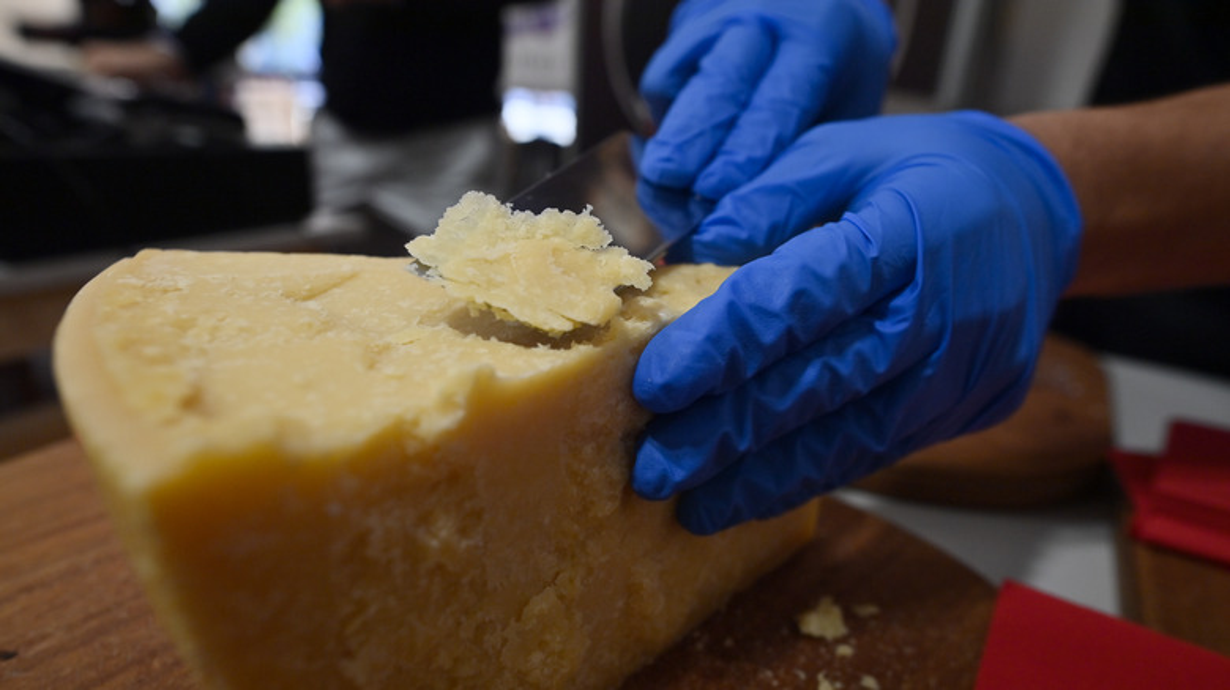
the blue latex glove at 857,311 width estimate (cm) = 10
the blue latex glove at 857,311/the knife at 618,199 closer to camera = blue latex glove
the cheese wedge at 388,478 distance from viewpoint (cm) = 19
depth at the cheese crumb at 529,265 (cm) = 21
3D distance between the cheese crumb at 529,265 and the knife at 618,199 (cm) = 9
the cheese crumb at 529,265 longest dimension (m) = 0.06
